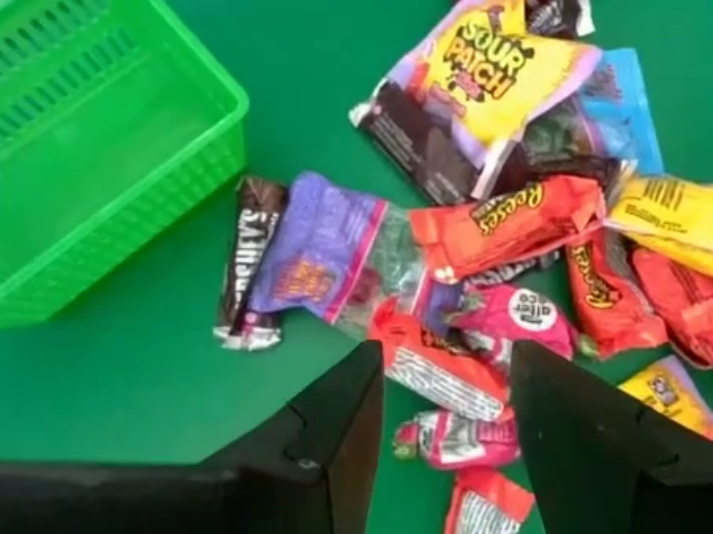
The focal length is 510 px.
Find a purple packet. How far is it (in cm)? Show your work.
Location: (316, 256)
Edges: (275, 238), (360, 272)
Apparent size = √((360 − 275)² + (272 − 238)²) = 92 px
Physical size ≈ 4.2 cm
Distance from the camera = focal length × physical size ÷ apparent size = 510 × 4.2 ÷ 92 = 23.3 cm
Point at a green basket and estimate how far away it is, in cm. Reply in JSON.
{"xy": [59, 131], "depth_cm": 26.1}
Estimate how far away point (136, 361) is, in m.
0.238
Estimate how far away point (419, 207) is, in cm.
25.1
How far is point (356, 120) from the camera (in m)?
0.257
